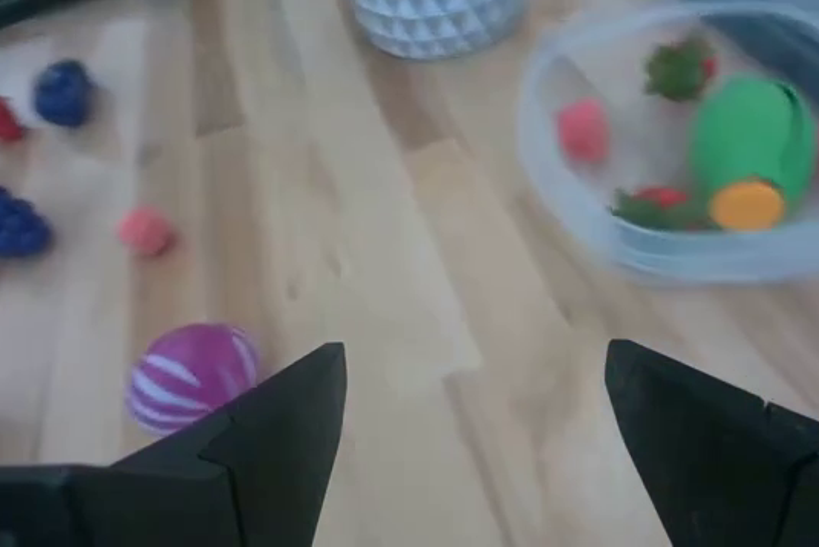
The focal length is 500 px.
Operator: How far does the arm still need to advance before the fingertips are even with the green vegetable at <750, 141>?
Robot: ~0.124 metres
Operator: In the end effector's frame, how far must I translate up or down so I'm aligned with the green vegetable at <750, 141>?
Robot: 0.035 metres up
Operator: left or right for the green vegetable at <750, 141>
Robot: right
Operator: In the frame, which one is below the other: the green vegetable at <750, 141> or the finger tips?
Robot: the finger tips
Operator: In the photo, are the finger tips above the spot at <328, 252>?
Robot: no
